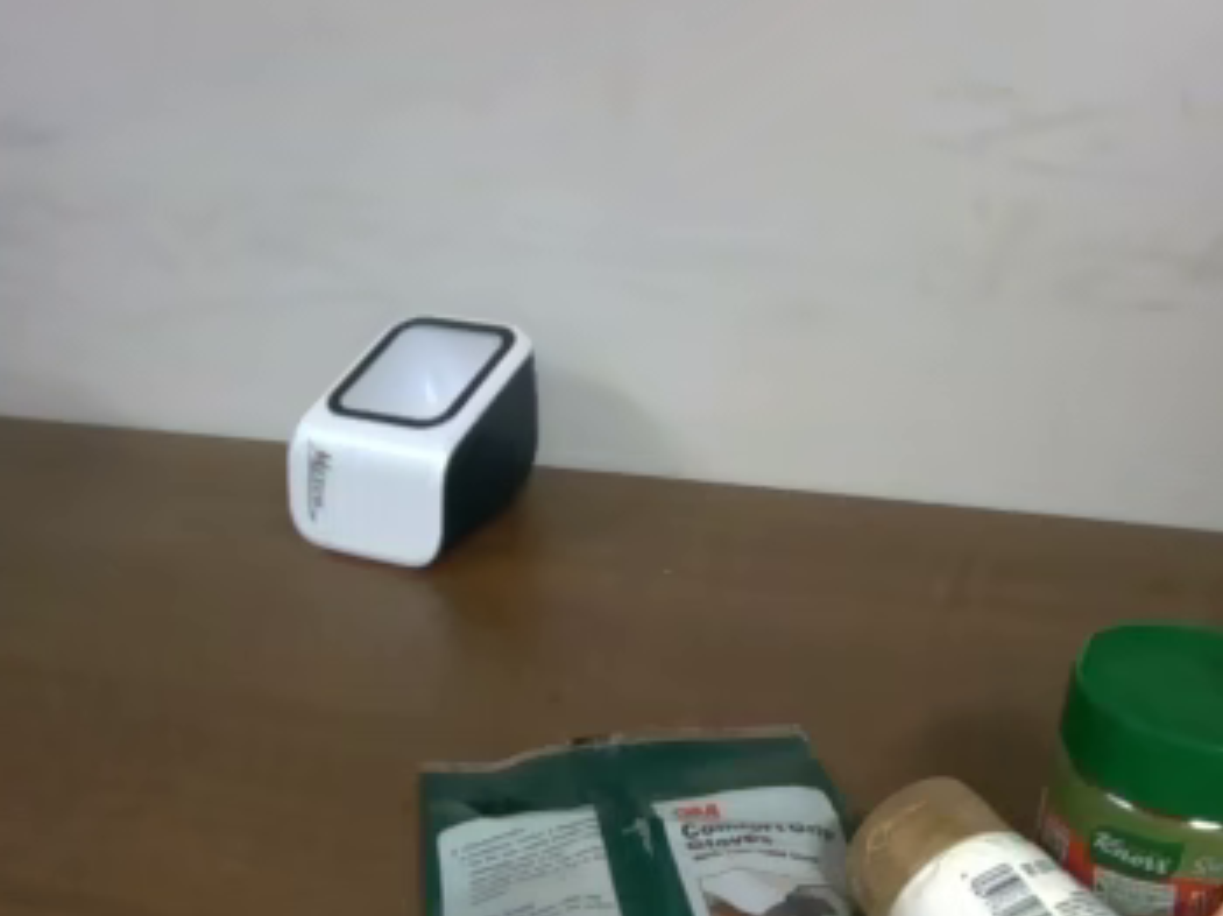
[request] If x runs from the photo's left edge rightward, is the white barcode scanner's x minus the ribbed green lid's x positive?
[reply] No
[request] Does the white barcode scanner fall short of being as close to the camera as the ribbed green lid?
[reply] Yes
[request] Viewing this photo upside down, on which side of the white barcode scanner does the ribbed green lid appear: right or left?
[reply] Left
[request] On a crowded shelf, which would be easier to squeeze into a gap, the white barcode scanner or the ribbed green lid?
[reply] The ribbed green lid
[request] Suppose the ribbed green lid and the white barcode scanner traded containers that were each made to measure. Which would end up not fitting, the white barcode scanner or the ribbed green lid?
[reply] The white barcode scanner
